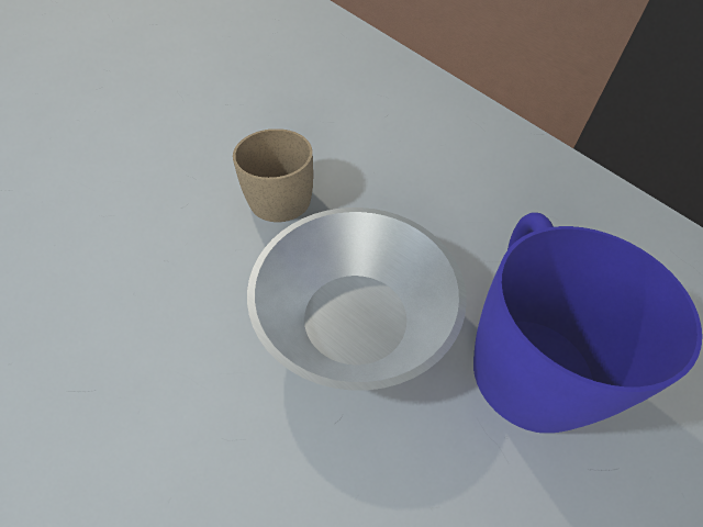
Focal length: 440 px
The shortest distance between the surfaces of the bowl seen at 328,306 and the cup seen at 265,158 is 3.4 cm.
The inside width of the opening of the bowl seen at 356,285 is 11.2 cm.
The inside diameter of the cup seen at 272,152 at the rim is 5.1 cm.
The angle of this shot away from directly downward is 37°.
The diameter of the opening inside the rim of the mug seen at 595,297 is 8.0 cm.
